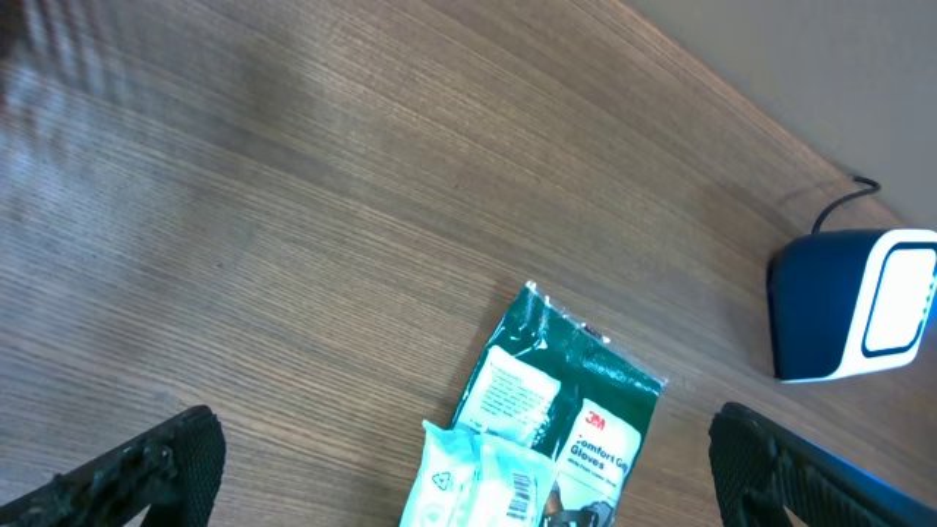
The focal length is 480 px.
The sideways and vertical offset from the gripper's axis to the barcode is 0.030 m right and 0.150 m down.
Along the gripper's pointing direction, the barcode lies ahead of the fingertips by 0.112 m.
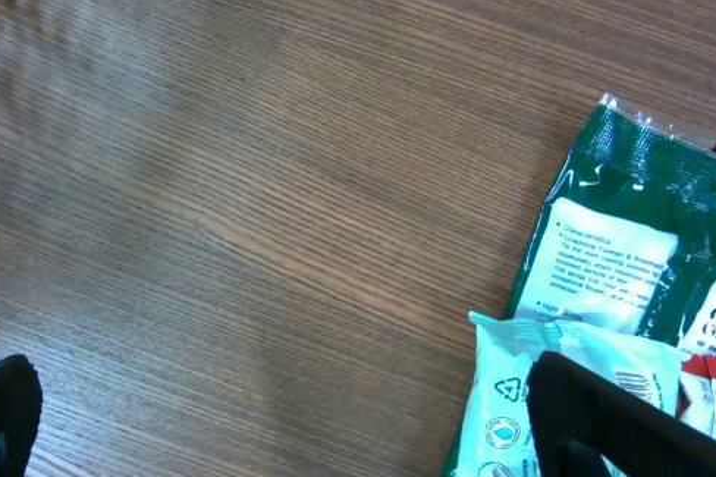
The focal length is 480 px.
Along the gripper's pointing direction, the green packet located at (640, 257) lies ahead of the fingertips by 0.101 m.
